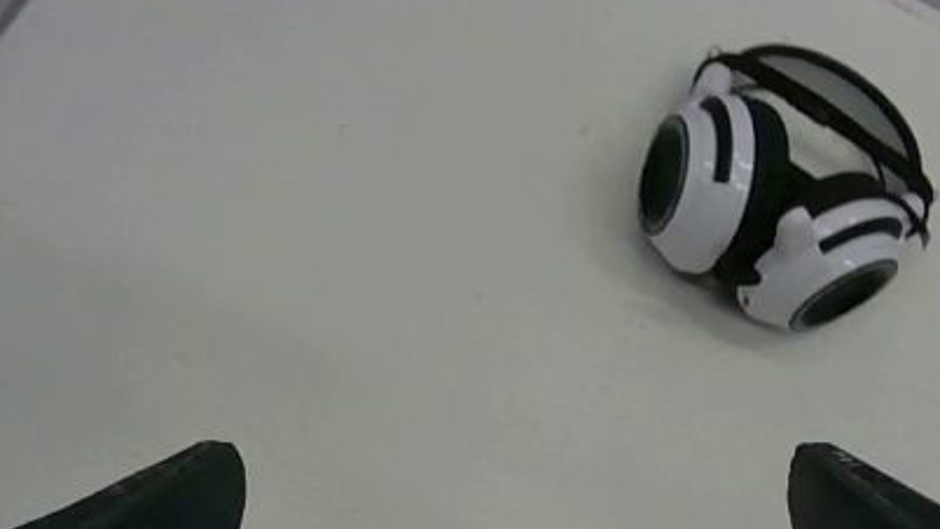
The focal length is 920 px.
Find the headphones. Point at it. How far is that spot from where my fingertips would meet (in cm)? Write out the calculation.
Where the fingertips would meet: at (512, 461), depth: about 14.9 cm
Headphones: at (737, 207), depth: about 45.4 cm
Ahead = object depth - fingertip depth = 45.4 - 14.9 = 30.5 cm
Right of the fingertips: about 10.0 cm
Down from the fingertips: about -9.3 cm
Total distance = sqrt(ahead^2 + right^2 + down^2) = sqrt(30.5^2 + 10.0^2 + (-9.3)^2) = 33.4 cm
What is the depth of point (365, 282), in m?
0.48
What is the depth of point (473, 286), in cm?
49.6
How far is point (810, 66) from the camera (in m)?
0.58
